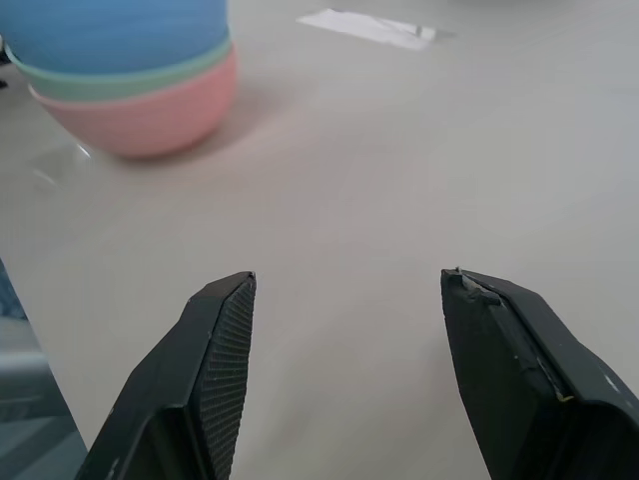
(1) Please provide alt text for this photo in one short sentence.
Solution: A dark two-fingered gripper is open above a pale surface, with blue, green and pink bowls nested nearby.
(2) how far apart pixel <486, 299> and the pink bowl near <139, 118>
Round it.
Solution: ~0.22 m
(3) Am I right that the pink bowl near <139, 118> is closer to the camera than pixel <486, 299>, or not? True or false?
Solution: false
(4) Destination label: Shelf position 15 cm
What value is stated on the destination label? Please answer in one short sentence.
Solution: The destination label states 15 cm.
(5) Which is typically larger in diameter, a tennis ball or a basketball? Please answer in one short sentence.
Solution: A basketball is typically larger in diameter than a tennis ball.
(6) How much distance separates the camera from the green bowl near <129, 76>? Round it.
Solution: ~0.22 m
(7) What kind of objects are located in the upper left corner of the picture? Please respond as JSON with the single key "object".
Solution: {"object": "bowls"}
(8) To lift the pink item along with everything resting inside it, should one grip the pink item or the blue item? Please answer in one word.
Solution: Pink
